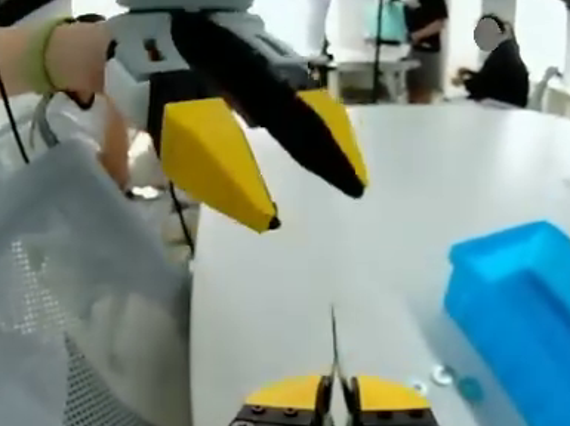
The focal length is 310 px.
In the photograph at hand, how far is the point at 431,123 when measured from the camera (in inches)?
23.98

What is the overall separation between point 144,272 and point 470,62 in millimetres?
4203

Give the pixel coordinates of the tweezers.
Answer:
(336, 403)

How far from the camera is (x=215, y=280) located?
0.266m

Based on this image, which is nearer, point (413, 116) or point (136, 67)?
point (136, 67)

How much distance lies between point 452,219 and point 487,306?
0.170 m

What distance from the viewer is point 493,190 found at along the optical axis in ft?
1.180

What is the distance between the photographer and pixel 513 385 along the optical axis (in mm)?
135

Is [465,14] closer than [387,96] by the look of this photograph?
No

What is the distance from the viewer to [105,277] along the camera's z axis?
204mm

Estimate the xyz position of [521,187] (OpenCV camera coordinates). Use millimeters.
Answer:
(341, -41, 361)

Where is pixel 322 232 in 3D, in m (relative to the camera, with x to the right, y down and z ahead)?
(0.037, 0.020, 0.312)

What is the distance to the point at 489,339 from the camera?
0.160m

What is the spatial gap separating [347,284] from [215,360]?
0.121m

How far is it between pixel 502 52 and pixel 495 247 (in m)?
1.912

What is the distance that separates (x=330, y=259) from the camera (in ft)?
0.910

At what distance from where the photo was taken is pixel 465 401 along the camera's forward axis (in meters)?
0.146

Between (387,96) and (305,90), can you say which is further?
(387,96)
